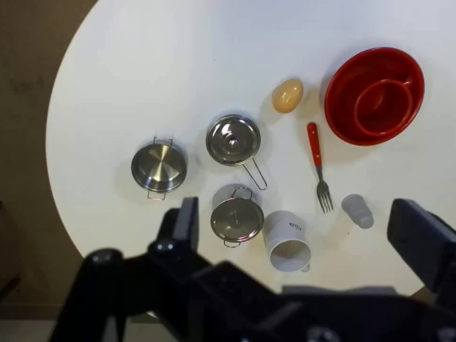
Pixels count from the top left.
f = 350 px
[request] Not the length, the width: how wide is the open steel pot @ column 159, row 167? A rough figure will do.
[reply] Roughly 102 millimetres
[request] Which would the camera see as farther away: the pale mug or the lidded steel pan?
[reply] The pale mug
[request] Camera distance of the grey shaker? A rough figure will do.
[reply] Roughly 683 millimetres
[request] What's the distance from my viewpoint to the egg? A rough figure will do.
[reply] Roughly 582 millimetres
